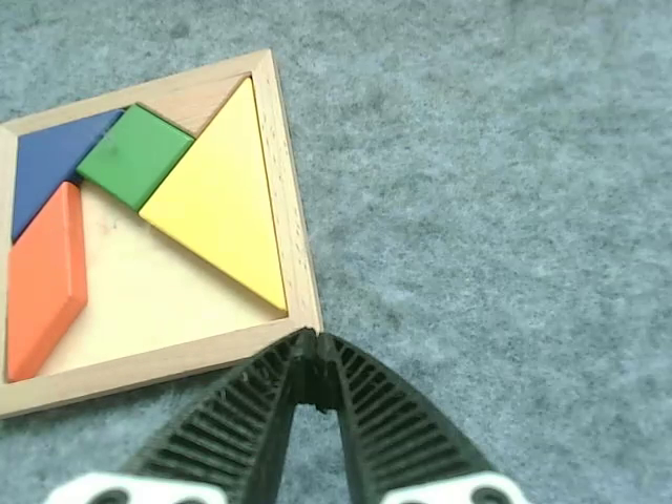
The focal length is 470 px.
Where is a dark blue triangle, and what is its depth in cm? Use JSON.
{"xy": [49, 154], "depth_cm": 18.7}
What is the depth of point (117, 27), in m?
0.219
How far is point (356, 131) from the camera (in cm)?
18.0
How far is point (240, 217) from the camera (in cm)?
16.5
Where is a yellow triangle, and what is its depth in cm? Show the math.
Pixel: (211, 205)
Edges: (140, 213), (268, 194)
Apparent size = √((268 − 140)² + (213 − 194)²) = 129 px
Physical size ≈ 4.7 cm
Distance = focal length × physical size / apparent size = 470 × 4.7 / 129 = 17.1 cm
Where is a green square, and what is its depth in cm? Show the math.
Pixel: (141, 149)
Edges: (107, 190), (162, 119)
Apparent size = √((162 − 107)² + (190 − 119)²) = 90 px
Physical size ≈ 3.4 cm
Distance = focal length × physical size / apparent size = 470 × 3.4 / 90 = 17.8 cm
